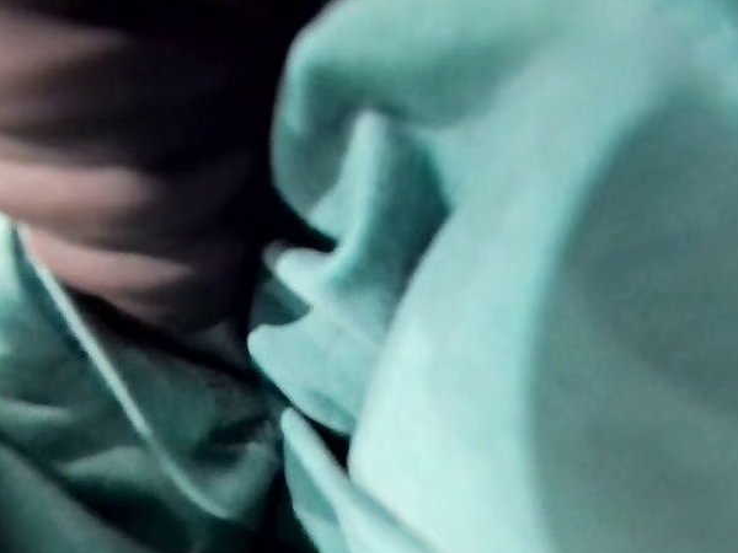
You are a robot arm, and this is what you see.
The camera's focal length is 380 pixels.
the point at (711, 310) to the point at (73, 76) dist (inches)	4
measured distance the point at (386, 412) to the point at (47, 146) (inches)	3
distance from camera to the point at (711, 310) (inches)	2
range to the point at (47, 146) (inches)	3
